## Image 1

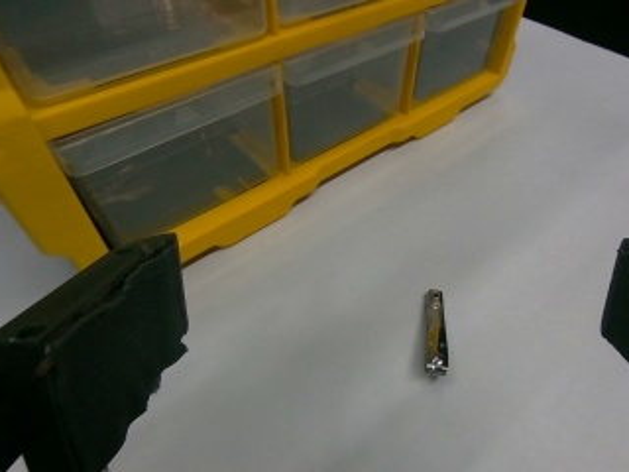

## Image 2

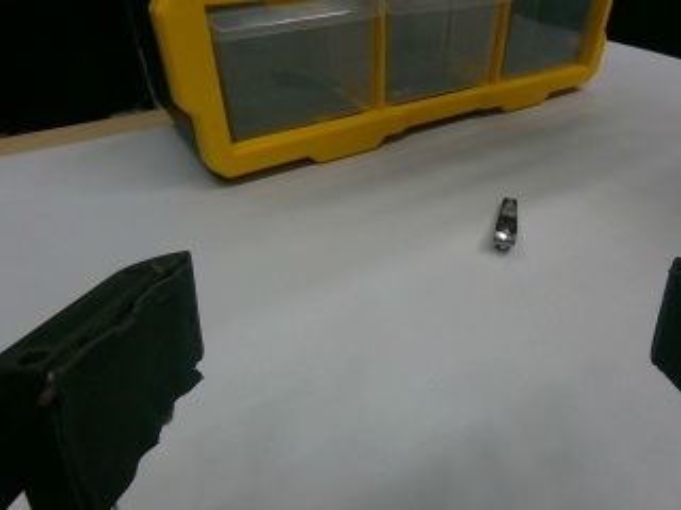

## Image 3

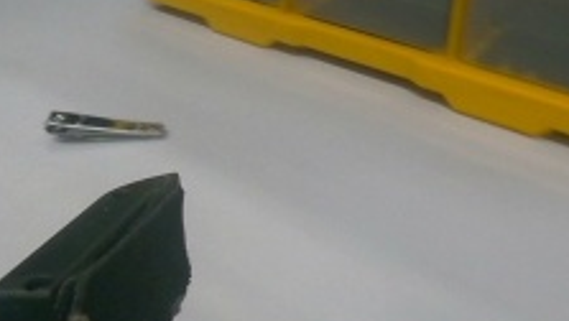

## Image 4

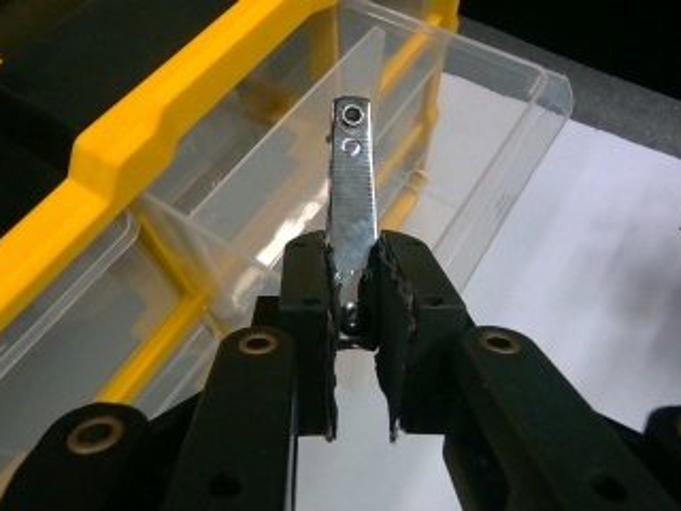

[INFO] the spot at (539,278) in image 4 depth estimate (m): 0.45
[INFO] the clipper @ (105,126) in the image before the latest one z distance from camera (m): 0.30
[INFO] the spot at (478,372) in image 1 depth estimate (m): 0.23
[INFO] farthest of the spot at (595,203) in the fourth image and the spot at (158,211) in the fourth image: spot at (595,203) in the fourth image
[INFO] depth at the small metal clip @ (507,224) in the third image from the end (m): 0.26
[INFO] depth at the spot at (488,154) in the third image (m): 0.28
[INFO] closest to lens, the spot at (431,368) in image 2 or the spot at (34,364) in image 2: spot at (34,364) in image 2
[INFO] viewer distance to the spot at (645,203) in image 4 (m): 0.49
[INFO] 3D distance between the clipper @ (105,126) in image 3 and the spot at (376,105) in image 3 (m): 0.15
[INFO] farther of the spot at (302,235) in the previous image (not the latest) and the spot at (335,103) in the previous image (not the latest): spot at (335,103) in the previous image (not the latest)
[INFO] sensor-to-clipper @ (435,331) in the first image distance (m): 0.23
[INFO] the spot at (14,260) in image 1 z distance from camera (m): 0.29
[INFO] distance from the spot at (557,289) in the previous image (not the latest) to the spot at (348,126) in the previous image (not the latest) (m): 0.14
